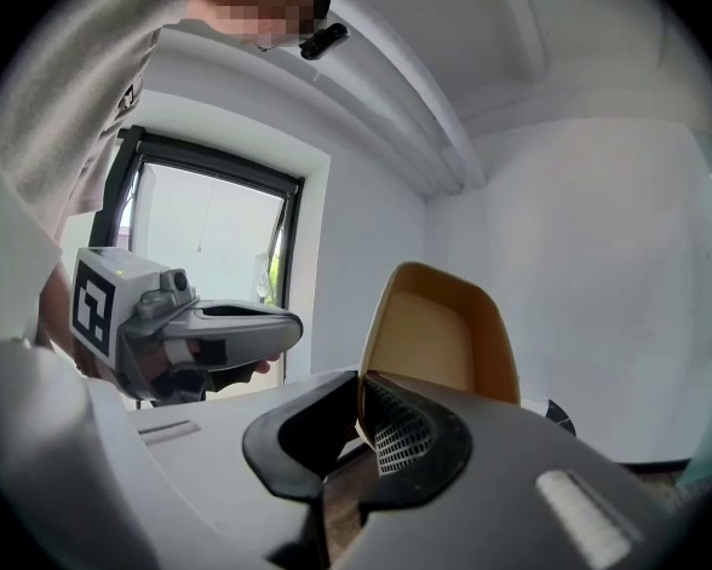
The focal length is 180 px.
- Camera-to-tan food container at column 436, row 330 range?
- About 16.2 centimetres.
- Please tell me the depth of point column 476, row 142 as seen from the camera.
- About 99.1 centimetres.
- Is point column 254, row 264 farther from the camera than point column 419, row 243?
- No.
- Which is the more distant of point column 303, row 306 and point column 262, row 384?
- Point column 262, row 384.
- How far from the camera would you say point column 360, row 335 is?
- About 92.8 centimetres.
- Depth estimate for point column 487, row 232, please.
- About 99.0 centimetres.
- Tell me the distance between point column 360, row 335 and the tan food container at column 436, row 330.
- About 79.9 centimetres.
